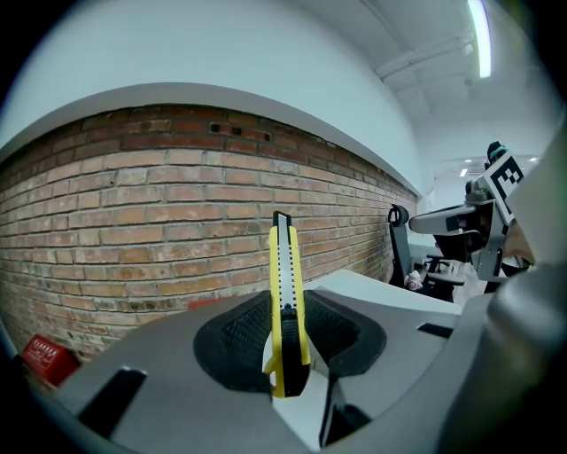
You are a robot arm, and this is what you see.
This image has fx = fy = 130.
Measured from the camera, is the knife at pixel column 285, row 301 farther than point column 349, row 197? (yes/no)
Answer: no
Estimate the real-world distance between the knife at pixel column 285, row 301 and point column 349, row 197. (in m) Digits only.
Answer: 0.75
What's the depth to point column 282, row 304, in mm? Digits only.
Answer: 96
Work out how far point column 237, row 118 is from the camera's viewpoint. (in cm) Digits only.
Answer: 39
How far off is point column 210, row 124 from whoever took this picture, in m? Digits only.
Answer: 0.35
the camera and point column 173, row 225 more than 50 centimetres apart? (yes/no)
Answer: no
